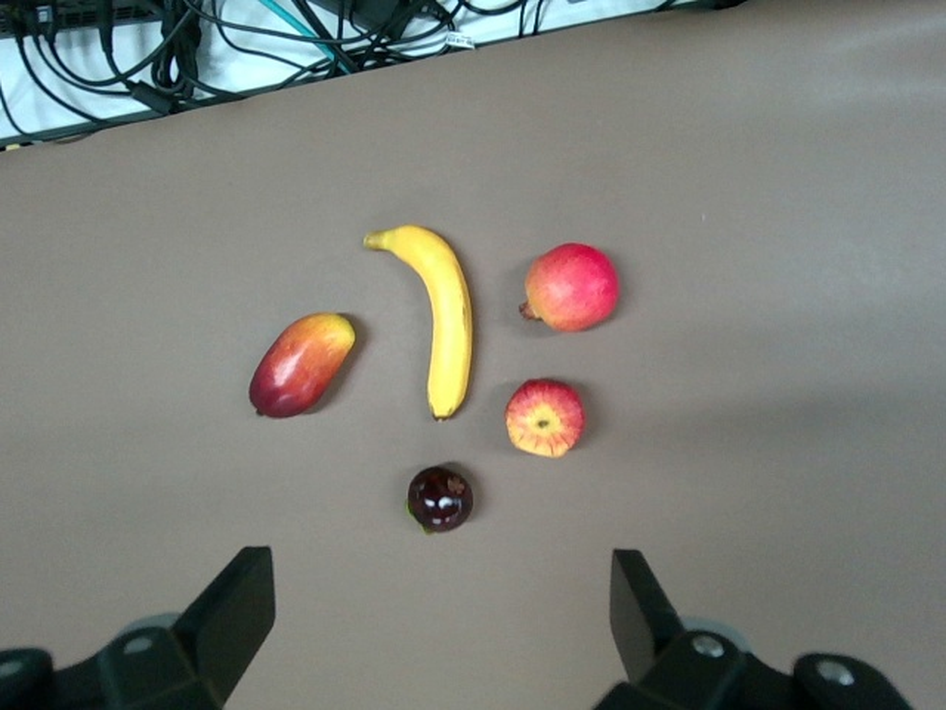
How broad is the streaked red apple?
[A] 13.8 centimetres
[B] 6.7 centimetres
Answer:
B
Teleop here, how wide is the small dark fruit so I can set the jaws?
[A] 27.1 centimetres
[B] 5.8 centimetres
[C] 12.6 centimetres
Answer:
B
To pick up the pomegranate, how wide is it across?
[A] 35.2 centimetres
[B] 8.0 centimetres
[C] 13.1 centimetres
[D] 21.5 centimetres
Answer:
B
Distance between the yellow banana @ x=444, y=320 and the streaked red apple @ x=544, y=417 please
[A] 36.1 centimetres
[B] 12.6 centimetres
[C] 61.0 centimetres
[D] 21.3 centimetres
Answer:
B
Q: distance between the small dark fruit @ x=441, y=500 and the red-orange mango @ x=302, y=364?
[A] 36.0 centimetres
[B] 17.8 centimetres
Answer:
B
